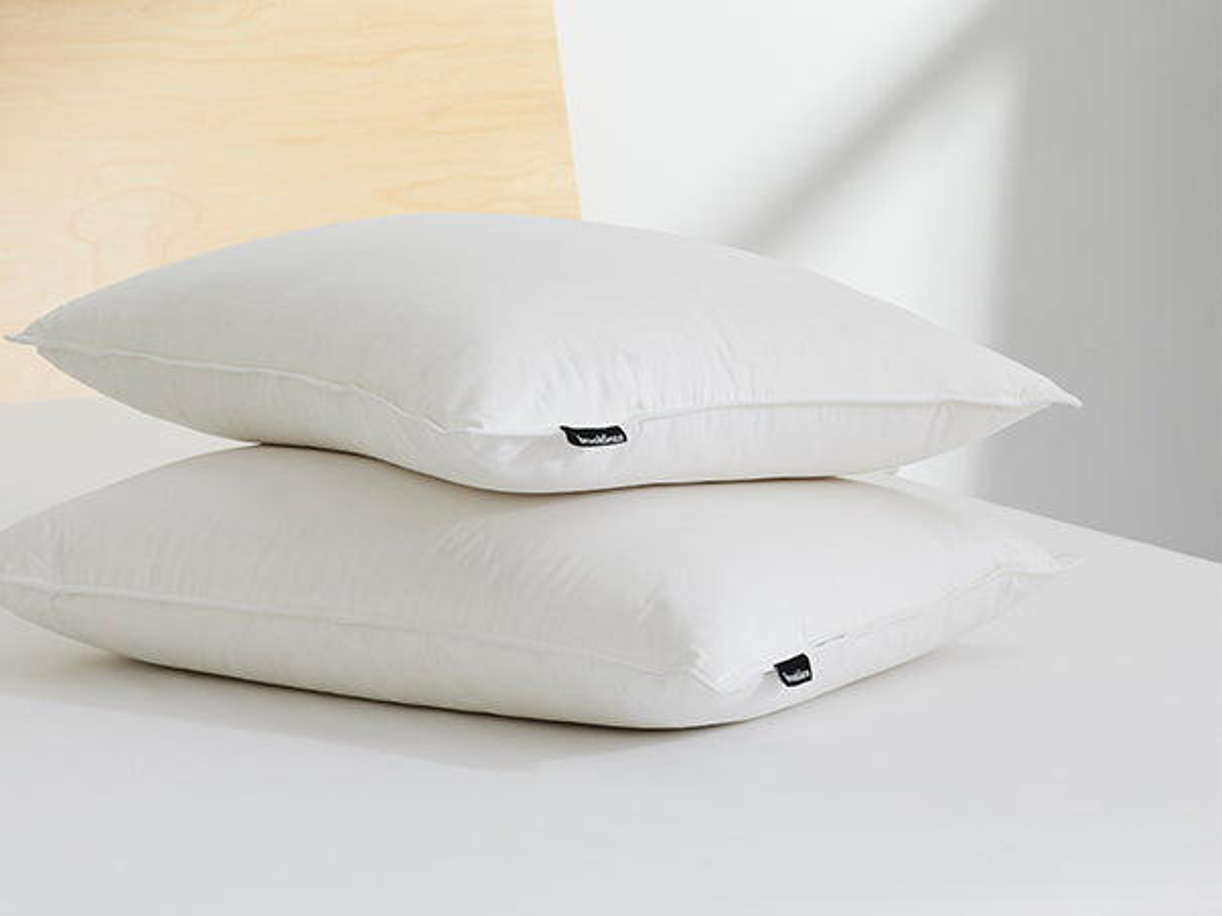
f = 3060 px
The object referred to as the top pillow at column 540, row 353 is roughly 0.70 metres long.
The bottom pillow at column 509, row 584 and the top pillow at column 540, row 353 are 0.15 metres apart.
